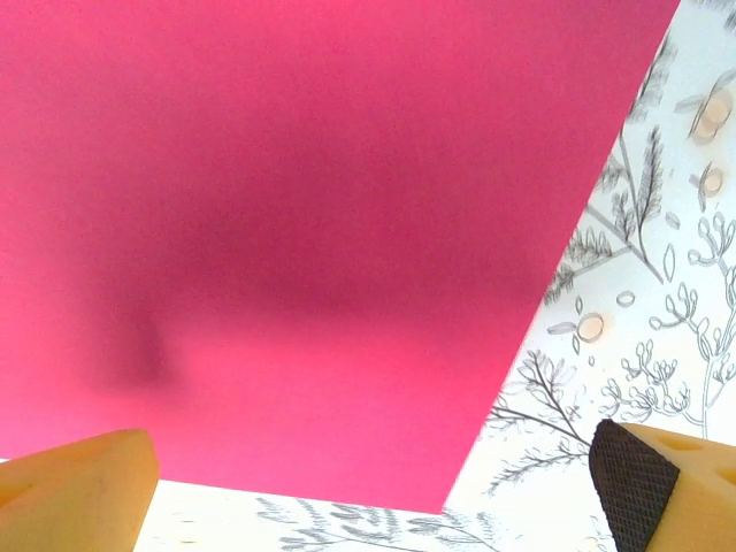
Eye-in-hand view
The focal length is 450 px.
the pink sheet @ (288,224) relative to the jaws, all three axes please
(A) left: 2.0 cm, down: 3.8 cm, forward: 3.0 cm (B) right: 2.0 cm, up: 3.8 cm, forward: 3.0 cm (C) left: 2.0 cm, up: 3.8 cm, forward: 3.0 cm (D) right: 2.0 cm, down: 3.8 cm, forward: 3.0 cm
(C)

